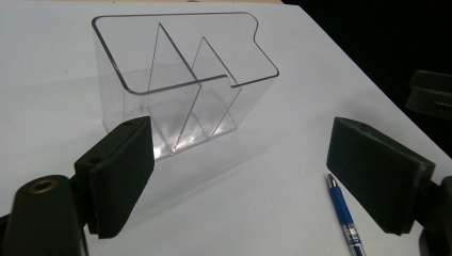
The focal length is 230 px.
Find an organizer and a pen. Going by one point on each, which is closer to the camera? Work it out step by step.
Organizer: pixel (187, 72), depth ~ 17.9 cm
Pen: pixel (349, 228), depth ~ 23.0 cm
Compare the depths: 17.9 < 23.0
Answer: organizer
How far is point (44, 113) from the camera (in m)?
0.195
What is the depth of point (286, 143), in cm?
27.4
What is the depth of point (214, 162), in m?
0.224
